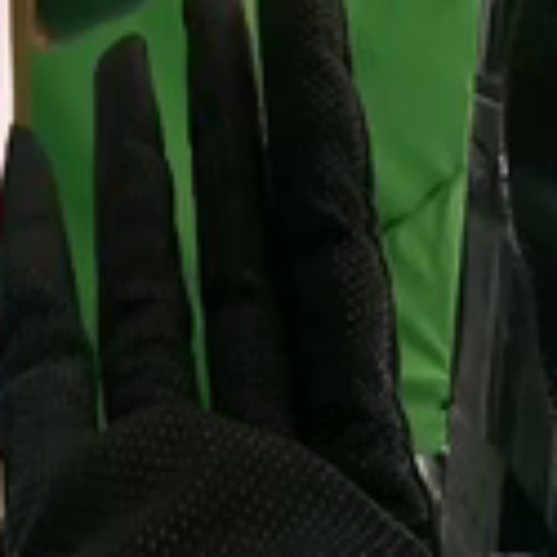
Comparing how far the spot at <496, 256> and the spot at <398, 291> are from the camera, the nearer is the spot at <398, 291>.
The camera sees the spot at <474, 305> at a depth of 2.8 m.
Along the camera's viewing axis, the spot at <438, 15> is 1.5 m out.
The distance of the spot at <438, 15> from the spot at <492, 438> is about 1.6 m.
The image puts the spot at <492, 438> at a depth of 2.7 m.
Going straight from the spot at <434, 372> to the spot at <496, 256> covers 1.2 m.
